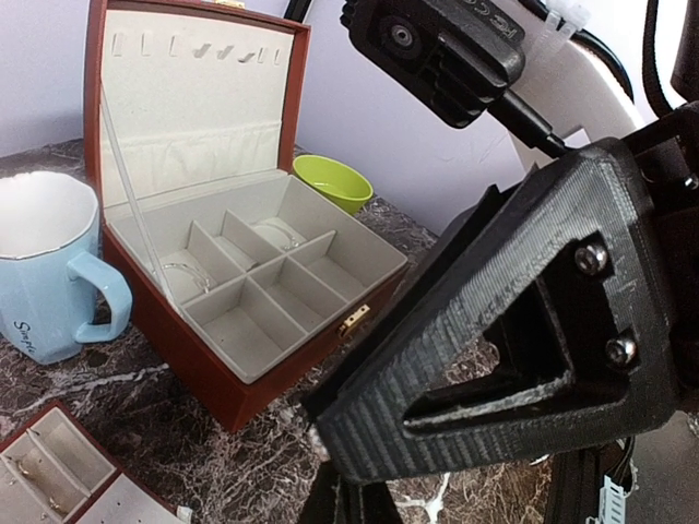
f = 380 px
Question: For the spot at pixel <605, 275> and the spot at pixel <345, 155>, which is farther from the camera?
[1] the spot at pixel <605, 275> [2] the spot at pixel <345, 155>
Answer: 2

Question: The spot at pixel <252, 280> from the spot at pixel <185, 92>, distance?
[1] 295 mm [2] 171 mm [3] 510 mm
Answer: 2

Question: Next, the distance between the spot at pixel <262, 295> and the spot at pixel <139, 152>.
[1] 78 mm [2] 155 mm
Answer: 2

Question: Straight-line distance, the spot at pixel <605, 275> to the spot at pixel <345, 155>?
[1] 277 mm [2] 698 mm [3] 440 mm [4] 1108 mm
Answer: 2

Question: camera to the spot at pixel <185, 92> distance pls
[1] 464 mm [2] 278 mm
Answer: 2

